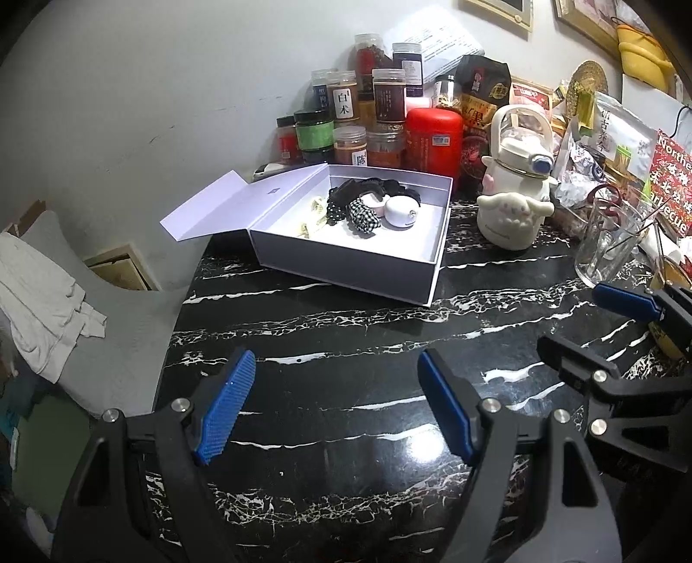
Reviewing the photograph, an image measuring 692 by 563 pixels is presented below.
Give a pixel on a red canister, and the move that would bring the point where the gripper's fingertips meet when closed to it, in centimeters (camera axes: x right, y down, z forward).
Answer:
(432, 139), offset (15.3, -25.6, 23.6)

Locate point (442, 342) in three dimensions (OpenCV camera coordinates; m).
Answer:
(0.103, 0.063, 0.239)

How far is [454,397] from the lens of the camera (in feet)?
0.251

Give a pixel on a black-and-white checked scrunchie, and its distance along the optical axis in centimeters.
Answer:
(365, 218), 34.6 centimeters

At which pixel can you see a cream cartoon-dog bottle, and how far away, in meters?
[517,195], 0.251 meters

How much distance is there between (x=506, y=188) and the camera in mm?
263

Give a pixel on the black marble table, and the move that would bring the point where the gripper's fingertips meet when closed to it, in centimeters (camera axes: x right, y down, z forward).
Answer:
(346, 346), offset (0.9, 3.1, 11.9)

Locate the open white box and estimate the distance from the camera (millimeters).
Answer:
[346, 269], 287 millimeters

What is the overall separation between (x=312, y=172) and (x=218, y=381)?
0.402 meters

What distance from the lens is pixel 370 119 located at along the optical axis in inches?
18.12

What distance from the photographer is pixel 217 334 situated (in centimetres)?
27.3

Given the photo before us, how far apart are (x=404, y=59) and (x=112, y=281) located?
111.2cm

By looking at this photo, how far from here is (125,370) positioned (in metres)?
0.527

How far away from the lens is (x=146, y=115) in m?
0.448

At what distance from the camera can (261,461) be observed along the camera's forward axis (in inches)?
6.82

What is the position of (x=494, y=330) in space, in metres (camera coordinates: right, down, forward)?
(0.165, 0.055, 0.239)

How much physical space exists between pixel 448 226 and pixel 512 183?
0.433 feet

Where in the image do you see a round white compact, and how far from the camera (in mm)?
(399, 211), 354 mm

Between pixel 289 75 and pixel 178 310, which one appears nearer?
pixel 289 75

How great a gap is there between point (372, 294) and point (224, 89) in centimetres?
56.2

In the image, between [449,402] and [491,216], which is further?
[491,216]

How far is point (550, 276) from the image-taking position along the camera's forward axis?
27.9 cm

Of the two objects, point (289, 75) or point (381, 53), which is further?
point (289, 75)
